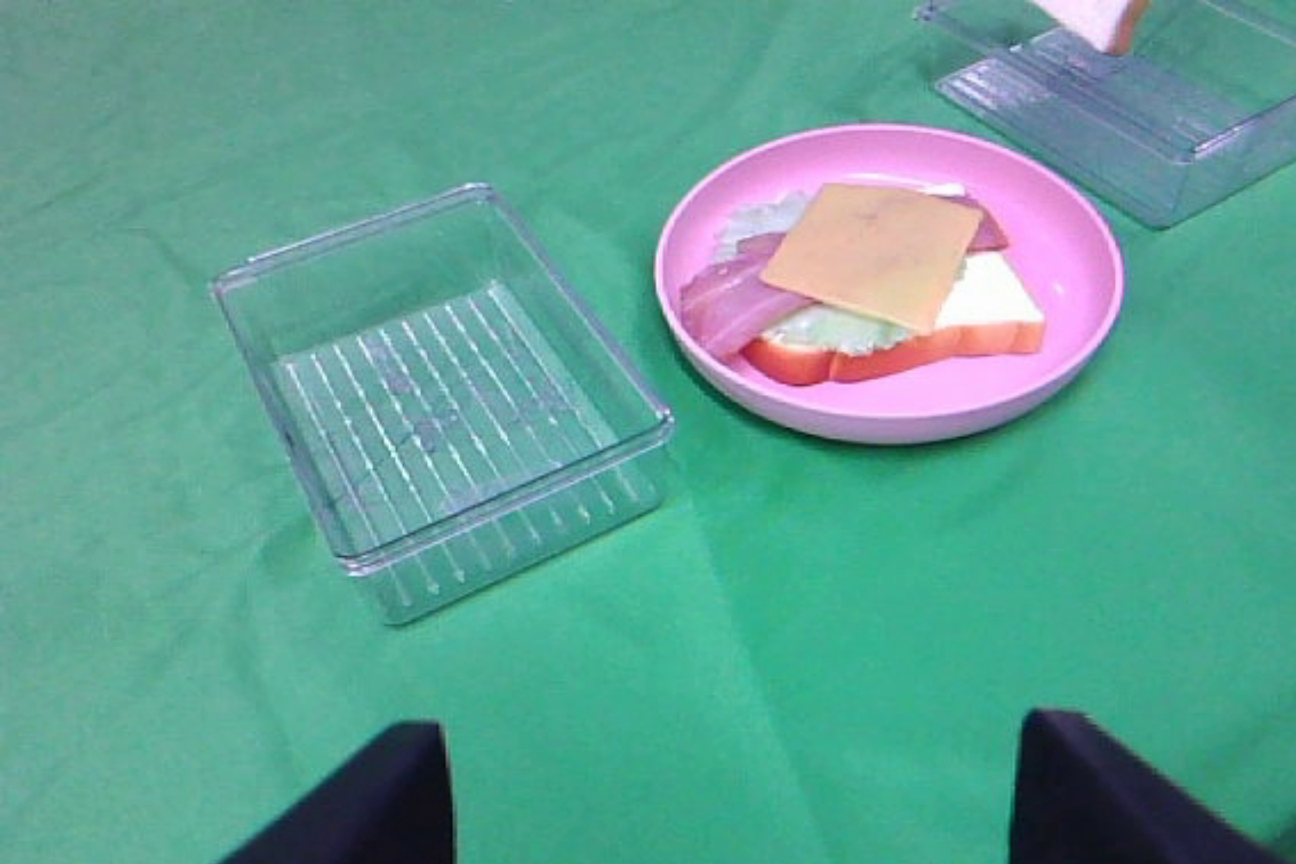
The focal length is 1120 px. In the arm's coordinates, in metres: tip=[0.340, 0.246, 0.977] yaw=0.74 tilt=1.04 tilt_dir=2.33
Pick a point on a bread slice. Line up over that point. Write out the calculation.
Bread slice: at (988, 314)
Where the gripper would land: below the picture
Error right in the picture ≈ 0.113 m
Error up in the picture ≈ 0.324 m
Picture right, in the arm's axes = (cos(yaw), sin(yaw)) = (cos(0.74), sin(0.74)) = (0.738, 0.674)
Picture up, in the arm's axes = (-sin(yaw), cos(yaw)) = (-0.674, 0.738)
Move = error right × picture right + error up × picture up = 0.113 × (0.738, 0.674) + 0.324 × (-0.674, 0.738) = (-0.135, 0.315) m
Goal = tip + move = (0.340, 0.246) + (-0.135, 0.315) = (0.205, 0.561) m
Length of the move = √((-0.135)² + 0.315²) = 0.343 m
Lined up before moving (within 0.02 m)? 0.343 ≥ 0.02, so no
